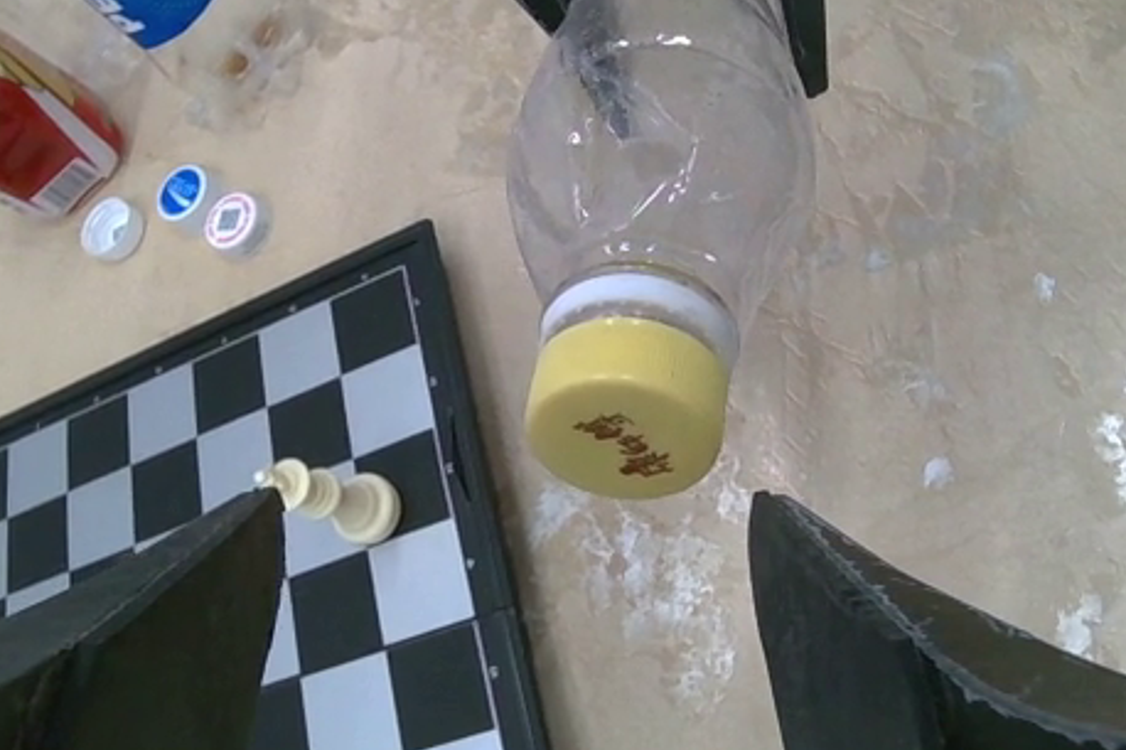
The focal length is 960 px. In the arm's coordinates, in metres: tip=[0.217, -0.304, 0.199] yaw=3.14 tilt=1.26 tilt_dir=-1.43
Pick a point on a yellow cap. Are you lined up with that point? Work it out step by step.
Yellow cap: at (625, 421)
Going straight down, the gripper lands at: (772, 635)
Error right in the image ≈ 0.022 m (as if seen from straight overhead; perspective puts the point's pixel left of the landing spot)
Error up in the image ≈ 0.010 m
Image right, in the arm's axes = (cos(yaw), sin(yaw)) = (cos(3.14), sin(3.14)) = (-1.000, 0.002)
Image up, in the arm's axes = (-sin(yaw), cos(yaw)) = (-0.002, -1.000)
Move = error right × image right + error up × image up = 0.022 × (-1.000, 0.002) + 0.010 × (-0.002, -1.000) = (-0.022, -0.010) m
Target = tip + move = (0.217, -0.304) + (-0.022, -0.010) = (0.195, -0.314) m
Length of the move = √((-0.022)² + (-0.010)²) = 0.024 m
Lined up (within 0.02 m)? 0.024 ≥ 0.02, so no
